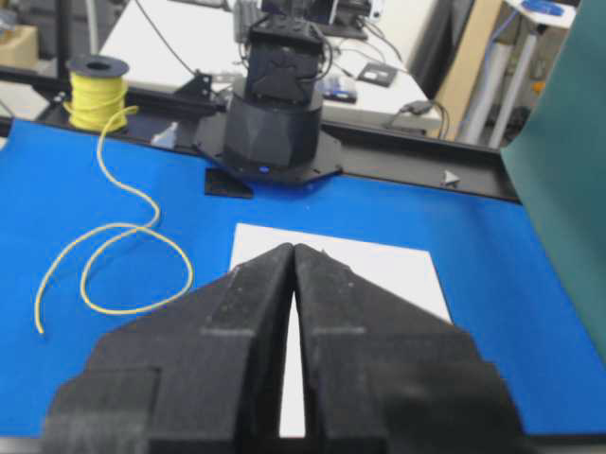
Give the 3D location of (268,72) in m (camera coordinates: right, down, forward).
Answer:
(-0.033, -0.178, 0.669)

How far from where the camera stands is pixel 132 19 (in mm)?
1341

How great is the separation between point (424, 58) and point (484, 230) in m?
1.37

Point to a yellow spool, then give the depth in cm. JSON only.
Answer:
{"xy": [94, 90], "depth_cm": 77.8}

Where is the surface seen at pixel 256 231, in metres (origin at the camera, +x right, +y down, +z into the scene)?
(-0.046, -0.005, 0.664)

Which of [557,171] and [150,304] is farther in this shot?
[557,171]

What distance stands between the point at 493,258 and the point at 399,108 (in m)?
0.56

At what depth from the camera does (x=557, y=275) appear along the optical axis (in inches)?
28.00

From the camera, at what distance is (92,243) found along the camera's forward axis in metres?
0.60

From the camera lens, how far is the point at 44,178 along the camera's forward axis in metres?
0.68

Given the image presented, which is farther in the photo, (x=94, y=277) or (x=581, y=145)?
(x=581, y=145)

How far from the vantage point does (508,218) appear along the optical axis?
0.81 metres

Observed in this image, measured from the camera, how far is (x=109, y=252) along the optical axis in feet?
1.94

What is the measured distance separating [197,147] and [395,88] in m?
0.66

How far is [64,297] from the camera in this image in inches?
20.77

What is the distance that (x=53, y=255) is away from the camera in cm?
56.9

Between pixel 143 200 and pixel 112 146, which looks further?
pixel 112 146

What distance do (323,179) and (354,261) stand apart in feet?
0.60
